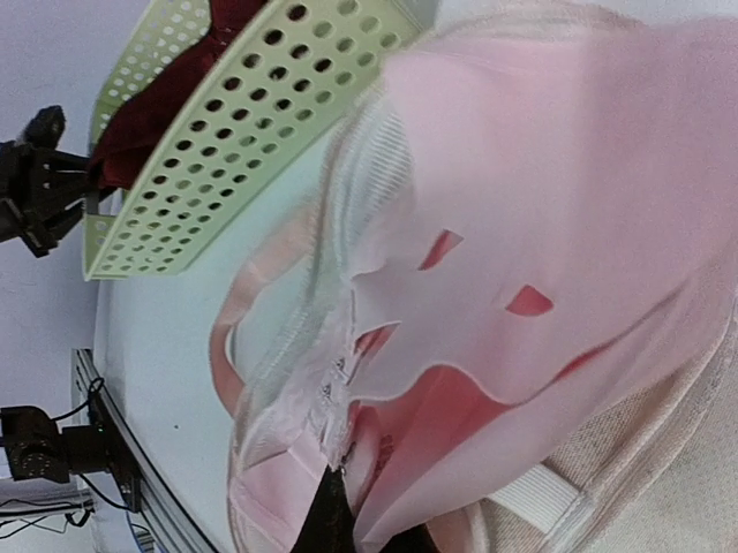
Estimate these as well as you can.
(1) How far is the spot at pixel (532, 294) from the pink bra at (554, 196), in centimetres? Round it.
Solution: Looks like 3 cm.
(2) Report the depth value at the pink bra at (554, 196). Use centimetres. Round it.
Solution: 11 cm.
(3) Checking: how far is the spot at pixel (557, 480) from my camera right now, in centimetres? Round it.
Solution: That's 12 cm.
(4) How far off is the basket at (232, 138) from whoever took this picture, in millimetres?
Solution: I'd estimate 191 mm.
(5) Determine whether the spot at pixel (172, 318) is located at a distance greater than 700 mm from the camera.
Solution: no
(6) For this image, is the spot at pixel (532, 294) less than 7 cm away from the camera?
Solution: no
